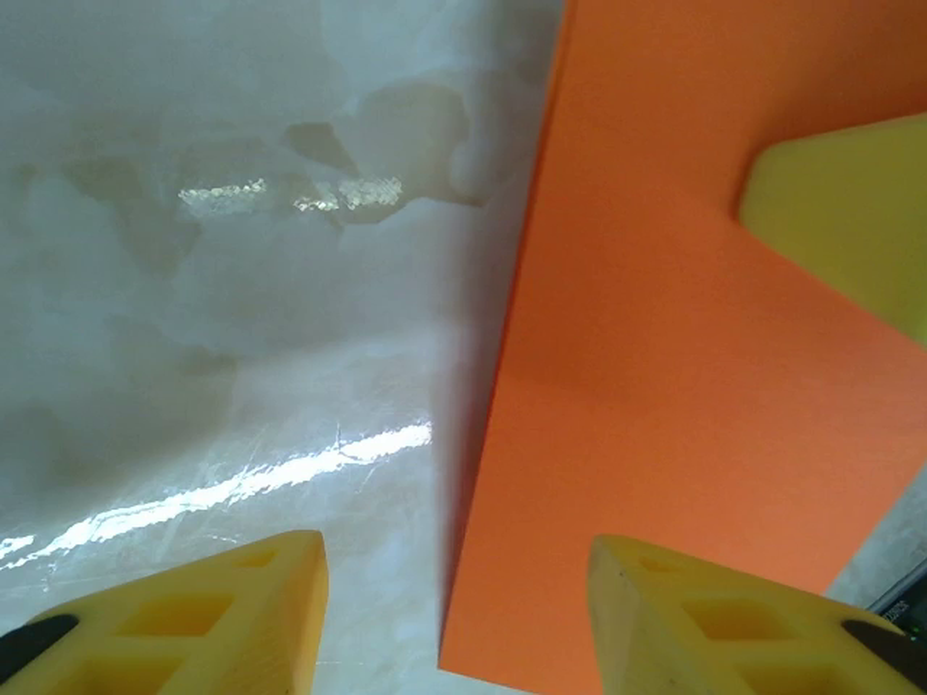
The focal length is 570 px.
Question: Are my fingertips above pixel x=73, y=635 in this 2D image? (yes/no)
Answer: yes

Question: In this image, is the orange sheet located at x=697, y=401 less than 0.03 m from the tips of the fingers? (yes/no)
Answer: no

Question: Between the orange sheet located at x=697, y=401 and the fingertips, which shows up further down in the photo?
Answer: the fingertips

